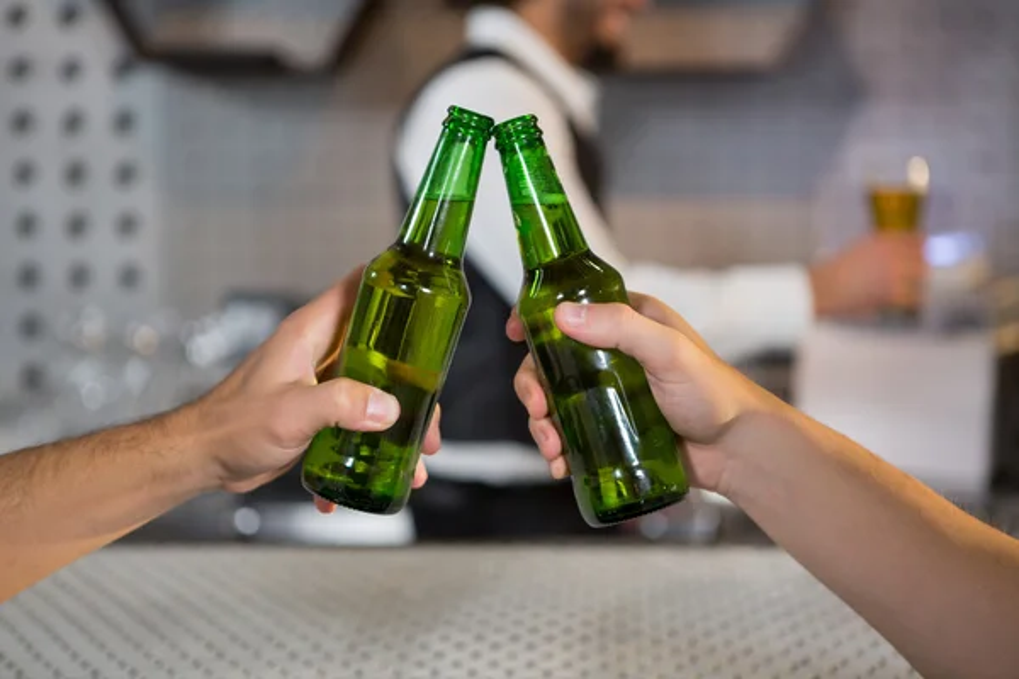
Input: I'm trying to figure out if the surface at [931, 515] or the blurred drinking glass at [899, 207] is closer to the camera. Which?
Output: The surface at [931, 515].
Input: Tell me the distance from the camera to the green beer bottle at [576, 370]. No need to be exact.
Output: Depth: 1.0 meters.
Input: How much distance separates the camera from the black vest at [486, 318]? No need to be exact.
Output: Close to 2.0 meters.
